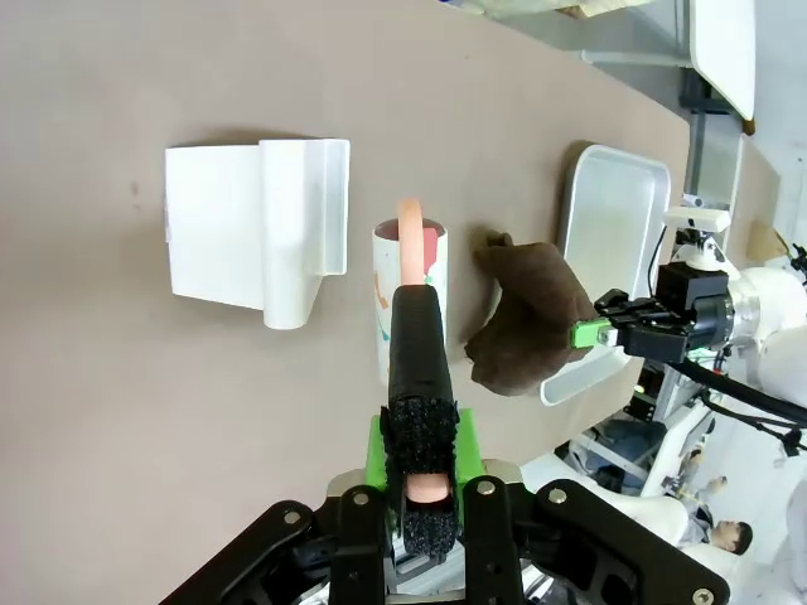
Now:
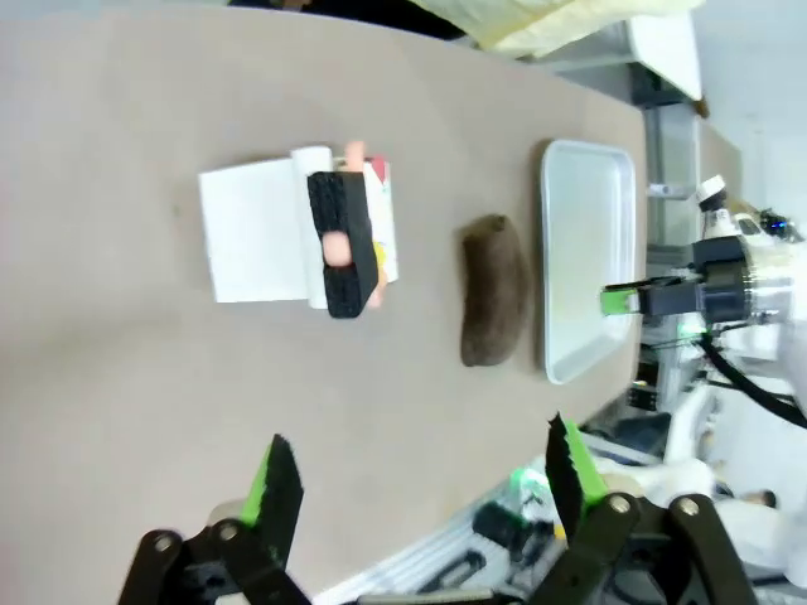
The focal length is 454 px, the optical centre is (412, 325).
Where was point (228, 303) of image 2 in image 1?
[185, 297]
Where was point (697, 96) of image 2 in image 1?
[748, 116]
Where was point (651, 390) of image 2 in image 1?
[650, 401]
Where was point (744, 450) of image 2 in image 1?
[729, 475]
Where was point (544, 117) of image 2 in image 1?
[583, 117]
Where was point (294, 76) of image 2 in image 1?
[292, 40]
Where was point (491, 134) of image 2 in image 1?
[519, 128]
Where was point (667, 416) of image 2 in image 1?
[662, 427]
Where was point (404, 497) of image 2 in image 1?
hidden
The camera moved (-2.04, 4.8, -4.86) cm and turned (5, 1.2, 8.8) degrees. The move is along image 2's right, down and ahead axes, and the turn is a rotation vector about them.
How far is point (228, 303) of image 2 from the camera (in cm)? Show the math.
Same point in image 1: (185, 297)
Lens distortion: too large to triangulate
Depth by eye ~ 34.7 cm
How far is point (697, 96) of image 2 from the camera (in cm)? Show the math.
Same point in image 1: (748, 116)
Lens distortion: too large to triangulate
Depth by eye ~ 113.7 cm
